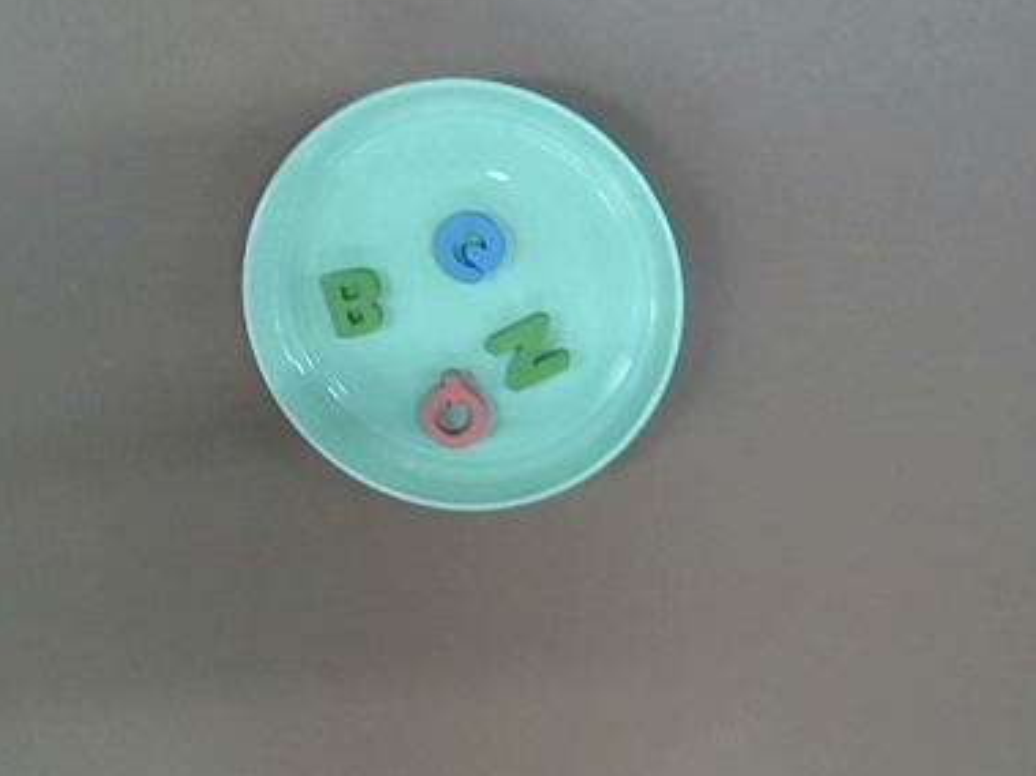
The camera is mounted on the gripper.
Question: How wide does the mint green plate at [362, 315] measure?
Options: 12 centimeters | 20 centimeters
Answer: 20 centimeters

